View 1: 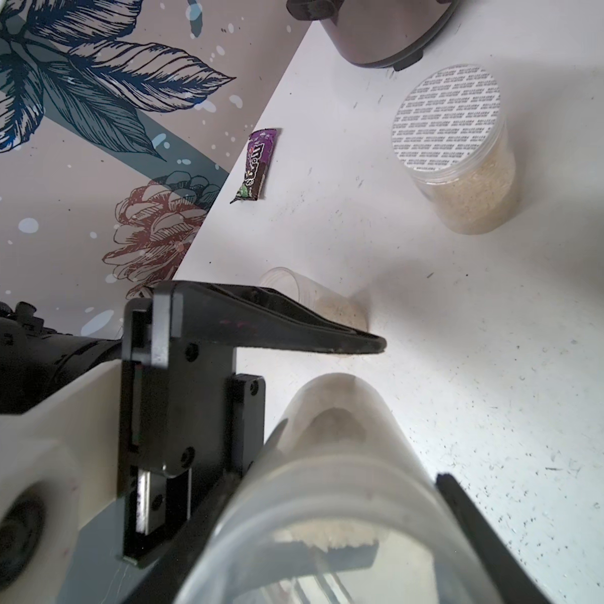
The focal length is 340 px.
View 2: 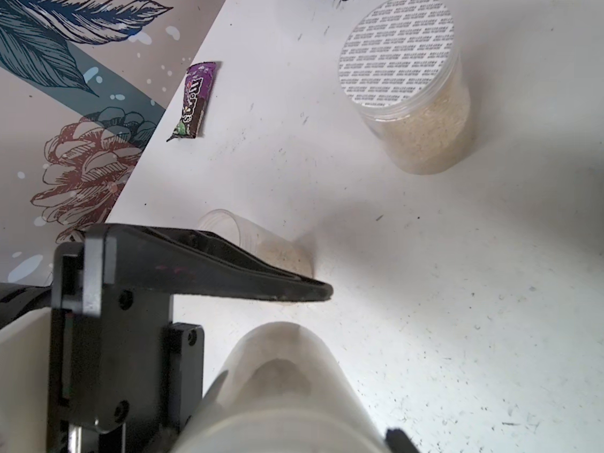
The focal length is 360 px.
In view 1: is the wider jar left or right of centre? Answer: Right.
